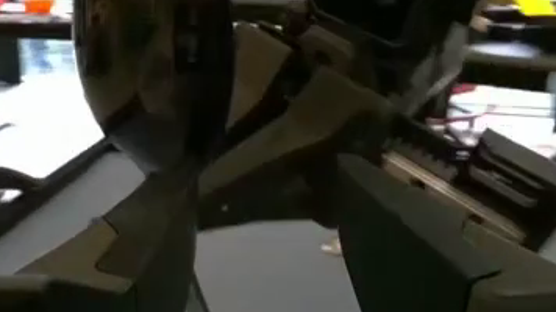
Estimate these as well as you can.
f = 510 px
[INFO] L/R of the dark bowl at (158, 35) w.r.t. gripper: Left
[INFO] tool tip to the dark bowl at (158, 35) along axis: 26 mm
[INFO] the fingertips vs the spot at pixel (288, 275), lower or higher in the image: Higher
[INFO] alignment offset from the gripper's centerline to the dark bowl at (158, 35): Left by 25 mm, up by 24 mm
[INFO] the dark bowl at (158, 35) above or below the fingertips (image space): Above
